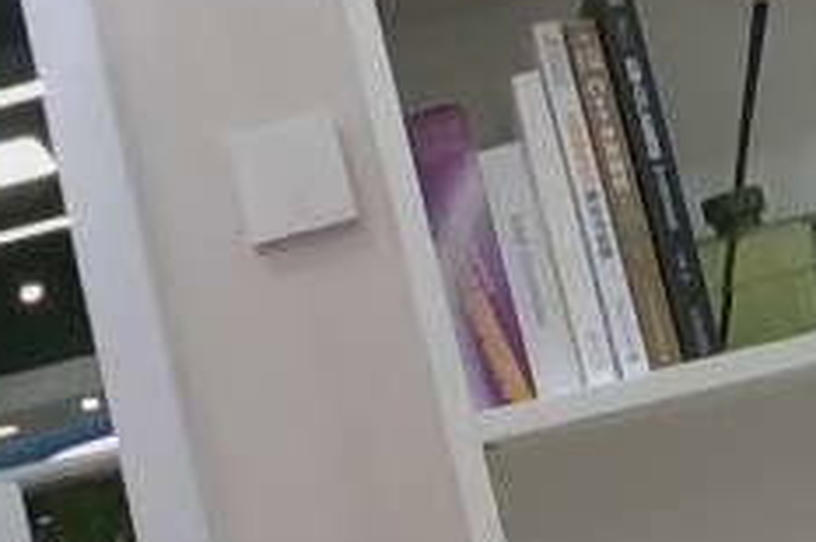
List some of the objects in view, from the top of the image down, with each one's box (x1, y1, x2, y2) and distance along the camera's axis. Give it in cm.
1. book: [564, 17, 683, 364], 86.6 cm
2. book: [532, 21, 651, 378], 87.1 cm
3. book: [511, 70, 620, 385], 87.5 cm
4. book: [410, 105, 536, 406], 88.3 cm
5. book: [480, 143, 585, 399], 87.7 cm

